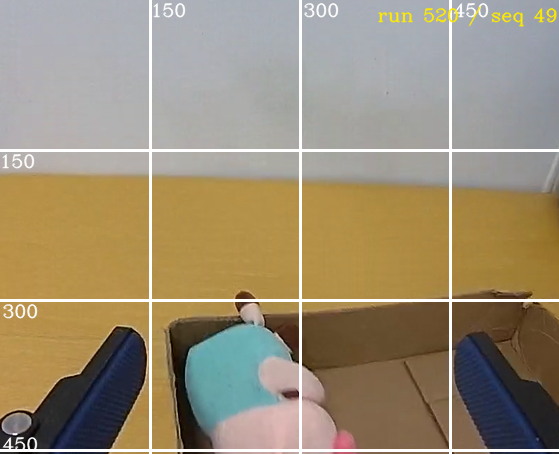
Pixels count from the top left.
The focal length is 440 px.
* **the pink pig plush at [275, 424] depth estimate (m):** 0.295
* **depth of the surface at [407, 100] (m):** 0.823
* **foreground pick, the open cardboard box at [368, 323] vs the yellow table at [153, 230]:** open cardboard box
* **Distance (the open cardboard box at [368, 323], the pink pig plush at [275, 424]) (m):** 0.191
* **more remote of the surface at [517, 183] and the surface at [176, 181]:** surface at [517, 183]
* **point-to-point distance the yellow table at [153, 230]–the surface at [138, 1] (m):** 0.369
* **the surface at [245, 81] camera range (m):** 0.738
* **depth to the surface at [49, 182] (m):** 0.710
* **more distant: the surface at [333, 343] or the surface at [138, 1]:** surface at [138, 1]
